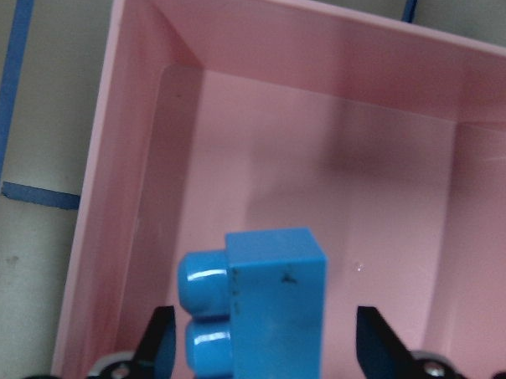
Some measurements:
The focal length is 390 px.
Tell me the sideways offset of the light-blue block located at 251,295 relative to the end effector. (in cm)

Left by 0.8 cm.

In the approach direction, what's the distance between the fingertips and the box located at 257,109 in cm?

10.9 cm.

Up or down, going by the wrist camera, to point the end effector at the box located at 257,109?

Up.

how far is the light-blue block located at 251,295 off the gripper line vertically in the hand cam
(in cm)

Up by 0.9 cm.

Tell me the distance between the camera and the light-blue block located at 251,295. (in cm)

16.1 cm.

